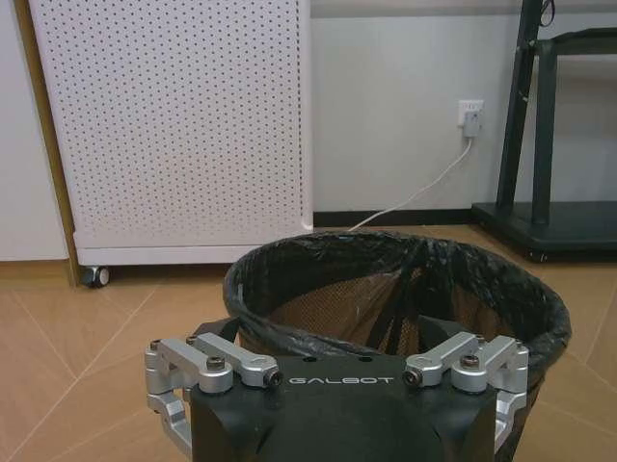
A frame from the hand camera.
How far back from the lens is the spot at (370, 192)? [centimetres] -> 134.8 cm or so.
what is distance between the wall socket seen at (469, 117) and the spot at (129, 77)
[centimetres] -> Roughly 102.3 cm in a straight line.
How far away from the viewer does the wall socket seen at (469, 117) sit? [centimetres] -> That's 125.1 cm.
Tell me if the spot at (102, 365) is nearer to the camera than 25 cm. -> nope
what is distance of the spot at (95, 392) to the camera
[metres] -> It's 0.555 m away.
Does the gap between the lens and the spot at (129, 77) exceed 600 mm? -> yep
